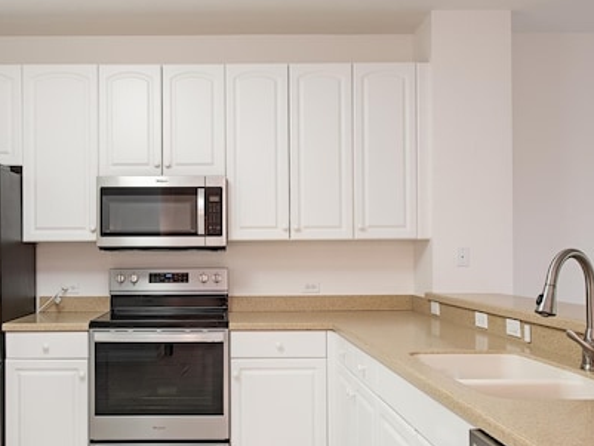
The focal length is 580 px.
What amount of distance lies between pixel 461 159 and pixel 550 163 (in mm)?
765

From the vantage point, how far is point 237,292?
137 inches

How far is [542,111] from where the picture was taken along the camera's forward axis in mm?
3775

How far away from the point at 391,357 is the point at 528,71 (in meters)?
2.54

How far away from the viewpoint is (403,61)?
368 cm

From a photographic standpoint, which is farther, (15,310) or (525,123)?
(525,123)

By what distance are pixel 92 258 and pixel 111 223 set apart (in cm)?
48

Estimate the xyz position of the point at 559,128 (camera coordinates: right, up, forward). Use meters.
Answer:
(1.58, 0.57, 3.79)

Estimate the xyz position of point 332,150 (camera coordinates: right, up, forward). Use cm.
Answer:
(19, 40, 328)

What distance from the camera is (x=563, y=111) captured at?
3790 millimetres

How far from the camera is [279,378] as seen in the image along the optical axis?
288cm

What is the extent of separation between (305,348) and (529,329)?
107 cm

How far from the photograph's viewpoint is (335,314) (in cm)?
335

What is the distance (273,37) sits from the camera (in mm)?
3583

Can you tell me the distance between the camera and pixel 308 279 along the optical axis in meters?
3.54

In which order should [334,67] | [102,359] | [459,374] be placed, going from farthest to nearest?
[334,67], [102,359], [459,374]

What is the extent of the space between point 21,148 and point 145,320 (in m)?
1.19

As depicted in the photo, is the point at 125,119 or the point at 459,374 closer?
the point at 459,374

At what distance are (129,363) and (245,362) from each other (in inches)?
22.9

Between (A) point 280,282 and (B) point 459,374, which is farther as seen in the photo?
(A) point 280,282

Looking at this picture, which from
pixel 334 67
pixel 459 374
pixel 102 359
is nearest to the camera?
pixel 459 374

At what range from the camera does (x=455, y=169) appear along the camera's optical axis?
333 centimetres

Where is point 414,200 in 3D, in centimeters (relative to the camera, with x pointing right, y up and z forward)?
(64, 12, 332)
